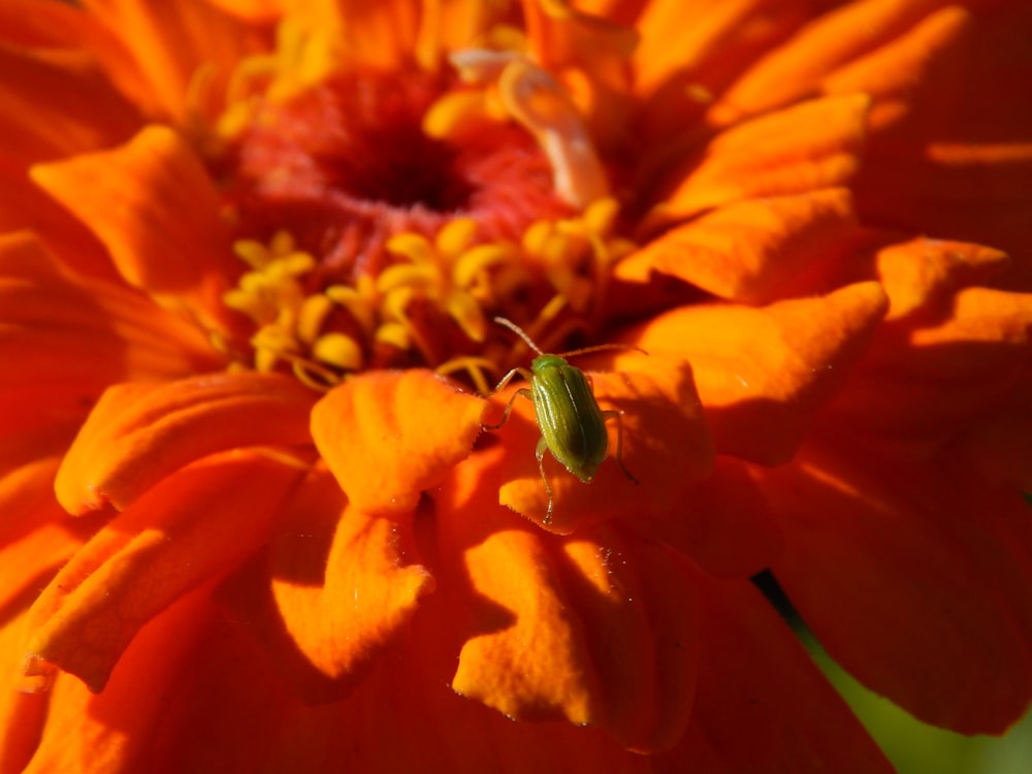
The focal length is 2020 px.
To fit around the flower center at (x=415, y=224), the fingers should spread 1.6 cm.
From where the picture was taken, the orange petal at (x=152, y=561) is about 6.6 cm away.
The real-world length of the red flower center at (x=378, y=173) comes to approximately 1.4 cm.
The red flower center at (x=378, y=173) appears at a camera distance of 8.9 cm.
